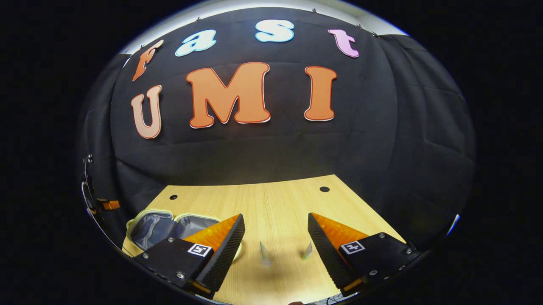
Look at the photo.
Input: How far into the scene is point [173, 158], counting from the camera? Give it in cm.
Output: 59.3 cm.
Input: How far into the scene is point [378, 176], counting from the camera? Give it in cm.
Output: 65.2 cm.
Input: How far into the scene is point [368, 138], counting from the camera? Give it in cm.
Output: 65.8 cm.
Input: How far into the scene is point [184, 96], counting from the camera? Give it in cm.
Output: 46.0 cm.
